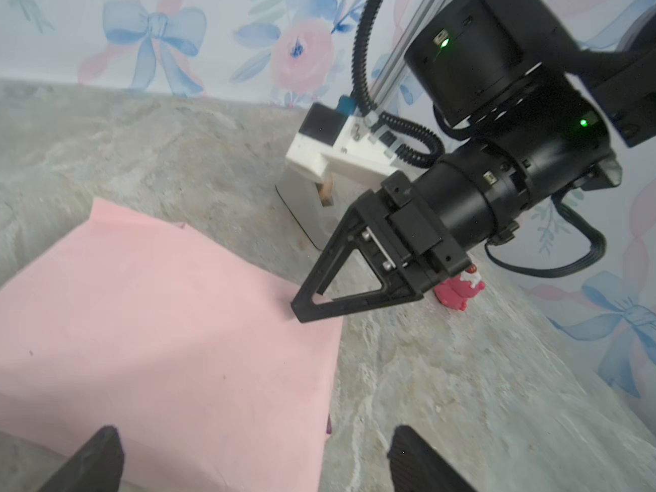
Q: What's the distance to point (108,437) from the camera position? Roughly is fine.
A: About 8 cm
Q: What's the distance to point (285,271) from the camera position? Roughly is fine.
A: About 37 cm
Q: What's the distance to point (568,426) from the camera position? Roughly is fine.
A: About 46 cm
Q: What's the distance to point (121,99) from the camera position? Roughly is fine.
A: About 41 cm
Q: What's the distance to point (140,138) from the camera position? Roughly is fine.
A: About 39 cm
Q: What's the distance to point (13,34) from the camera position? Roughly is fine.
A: About 33 cm
